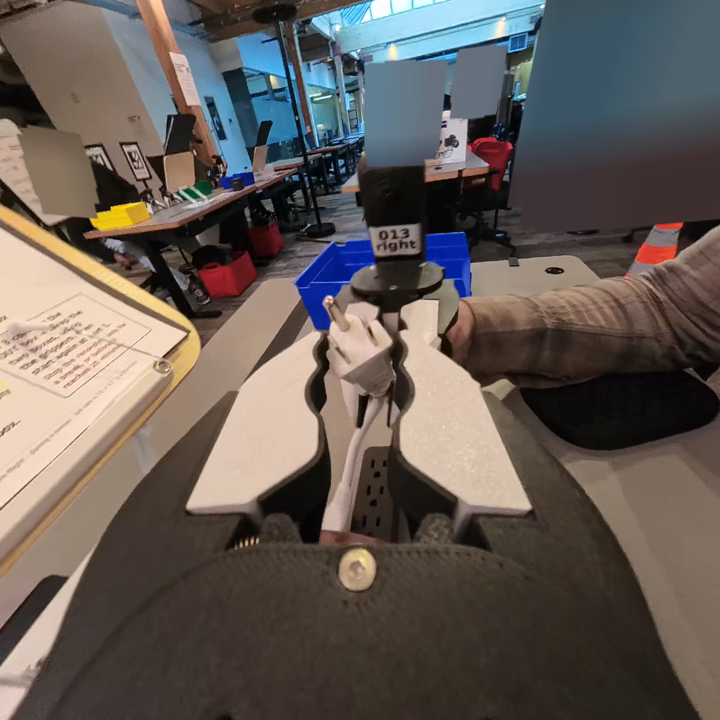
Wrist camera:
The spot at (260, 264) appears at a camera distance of 320.3 cm.
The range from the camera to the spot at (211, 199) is 244.6 cm.
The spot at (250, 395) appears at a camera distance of 9.0 cm.
